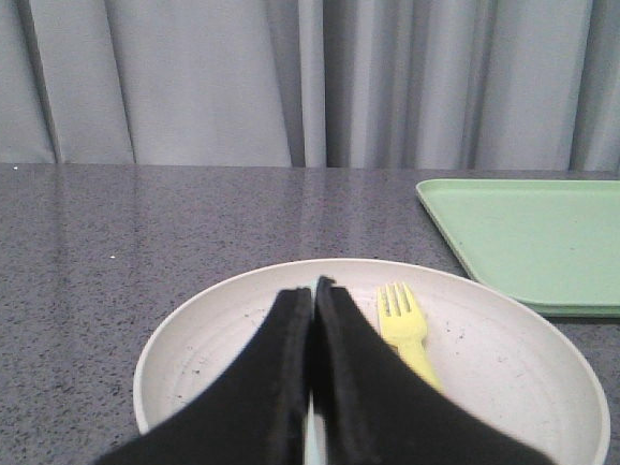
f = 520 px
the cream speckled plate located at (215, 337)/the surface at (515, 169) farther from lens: The surface at (515, 169).
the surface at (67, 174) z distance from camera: 611 mm.
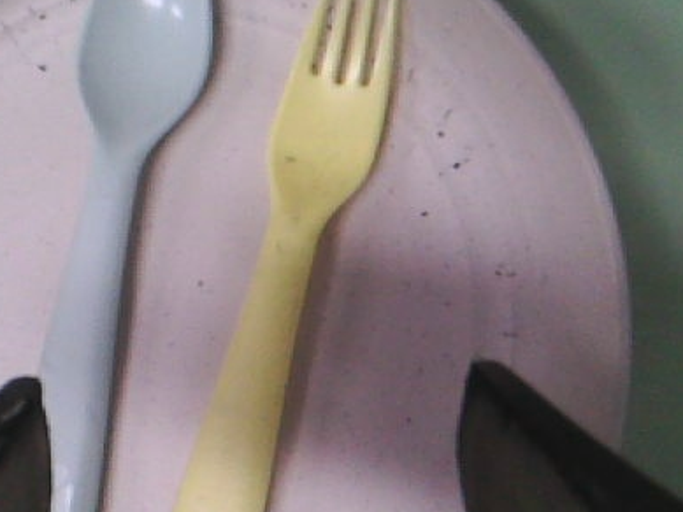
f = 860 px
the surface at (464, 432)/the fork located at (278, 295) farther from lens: The fork located at (278, 295).
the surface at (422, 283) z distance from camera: 204 mm.
